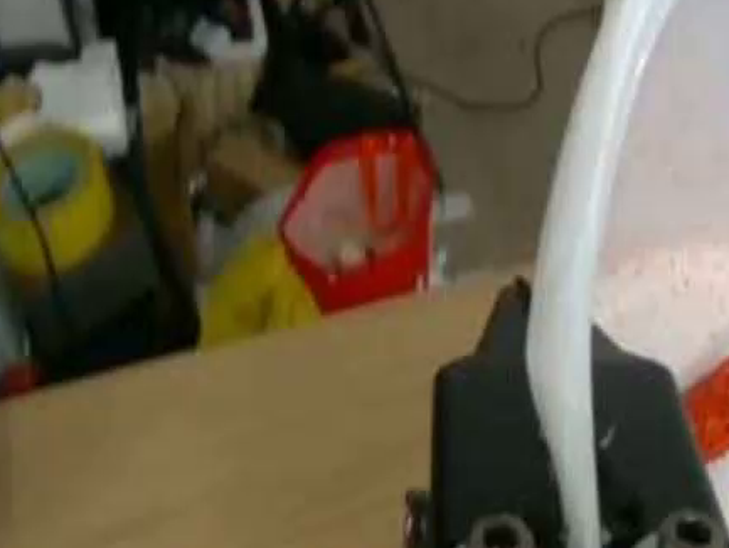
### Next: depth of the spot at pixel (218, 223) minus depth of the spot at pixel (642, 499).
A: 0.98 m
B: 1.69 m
B

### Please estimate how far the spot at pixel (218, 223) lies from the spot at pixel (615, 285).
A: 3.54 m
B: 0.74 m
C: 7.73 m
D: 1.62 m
D

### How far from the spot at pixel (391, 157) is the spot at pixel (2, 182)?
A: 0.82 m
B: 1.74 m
A

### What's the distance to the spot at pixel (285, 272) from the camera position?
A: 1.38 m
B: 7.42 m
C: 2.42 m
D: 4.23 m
A

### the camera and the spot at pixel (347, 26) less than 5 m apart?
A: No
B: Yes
B

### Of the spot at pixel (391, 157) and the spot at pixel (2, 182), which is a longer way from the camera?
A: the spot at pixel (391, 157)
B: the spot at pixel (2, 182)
A

